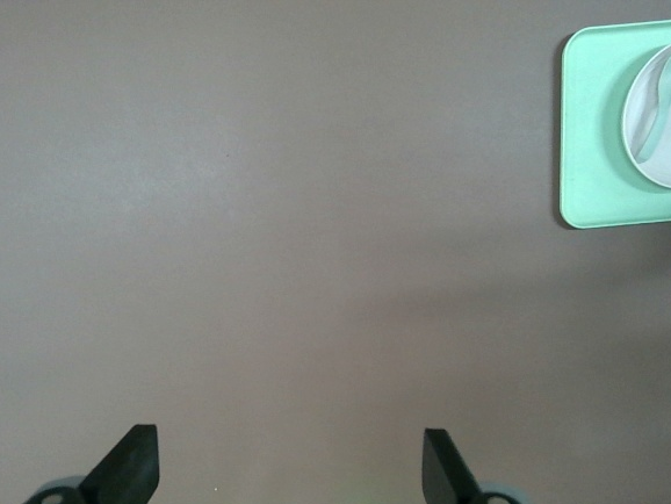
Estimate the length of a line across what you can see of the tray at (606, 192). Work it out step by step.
Physical size ≈ 26.7 cm
Edges: (623, 24), (623, 224)
Size in pixels = 224 - 24 = 200 px
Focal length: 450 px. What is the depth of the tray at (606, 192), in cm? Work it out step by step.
Depth = focal length * physical size / size in pixels = 450 * 26.7 / 200 = 60.1 cm
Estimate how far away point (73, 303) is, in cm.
65.2
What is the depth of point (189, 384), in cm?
68.0
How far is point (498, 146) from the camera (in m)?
0.628
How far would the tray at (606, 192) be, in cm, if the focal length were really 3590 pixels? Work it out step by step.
Depth = focal length * physical size / size in pixels = 3590 * 26.7 / 200 = 479.3 cm
